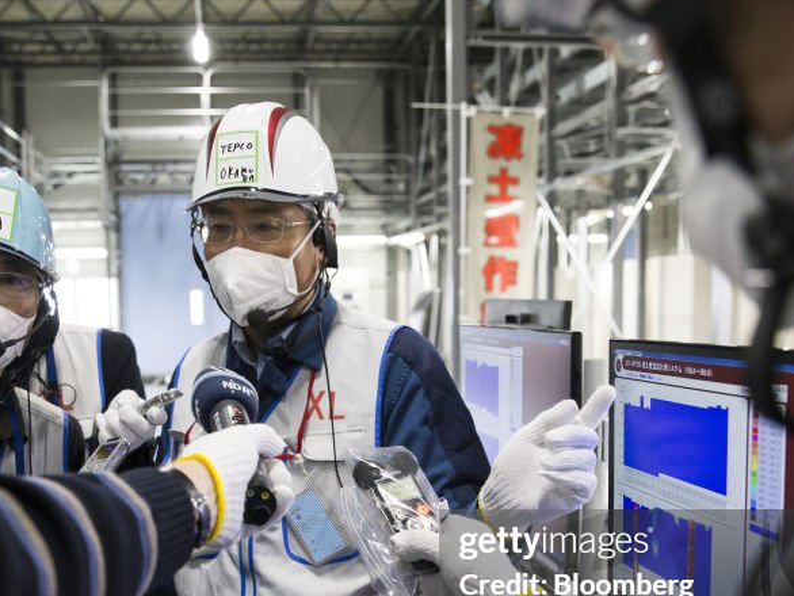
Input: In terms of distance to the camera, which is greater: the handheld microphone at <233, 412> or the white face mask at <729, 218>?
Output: the handheld microphone
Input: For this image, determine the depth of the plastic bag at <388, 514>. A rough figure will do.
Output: about 121 centimeters
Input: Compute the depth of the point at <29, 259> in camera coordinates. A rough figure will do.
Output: about 141 centimeters
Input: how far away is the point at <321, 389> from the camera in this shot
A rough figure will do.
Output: about 136 centimeters
